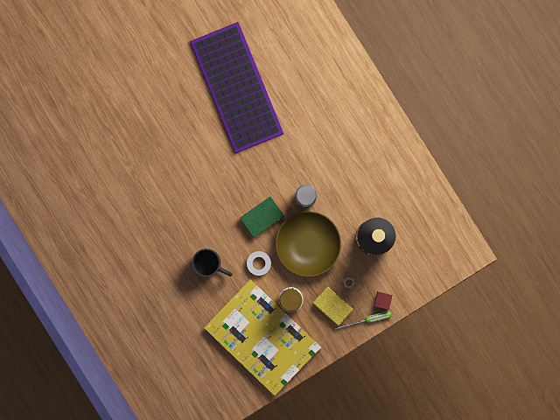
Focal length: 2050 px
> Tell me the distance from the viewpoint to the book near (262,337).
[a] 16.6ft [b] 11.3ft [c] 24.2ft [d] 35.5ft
a
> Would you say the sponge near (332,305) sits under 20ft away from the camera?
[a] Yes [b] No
a
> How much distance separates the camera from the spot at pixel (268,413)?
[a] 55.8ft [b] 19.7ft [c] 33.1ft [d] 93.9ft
b
